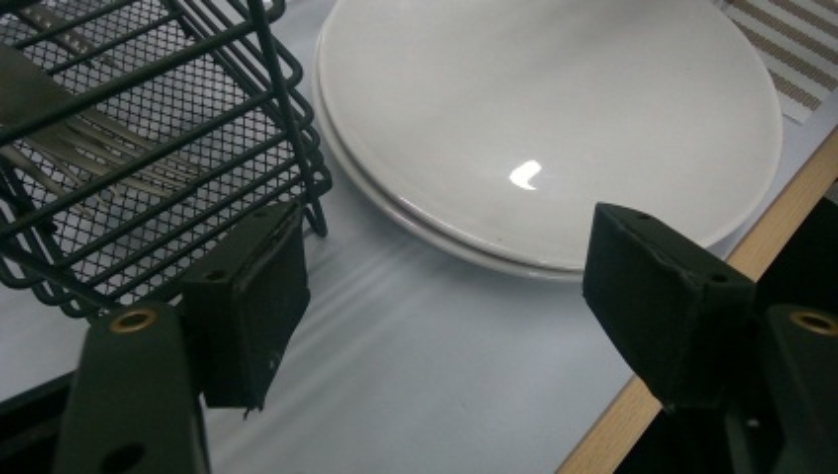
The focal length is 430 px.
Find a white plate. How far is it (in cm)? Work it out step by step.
Pixel: (522, 111)
Opposite edges: (340, 135), (779, 135)
Size in the image = 779 - 340 = 439 px
True size ≈ 18.6 cm
Depth = focal length * true size / size in the image = 430 * 18.6 / 439 = 18.2 cm
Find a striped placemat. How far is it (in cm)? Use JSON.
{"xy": [789, 26], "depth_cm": 25.1}
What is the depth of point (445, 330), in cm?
15.8
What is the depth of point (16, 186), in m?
0.145
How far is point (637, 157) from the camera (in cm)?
19.4
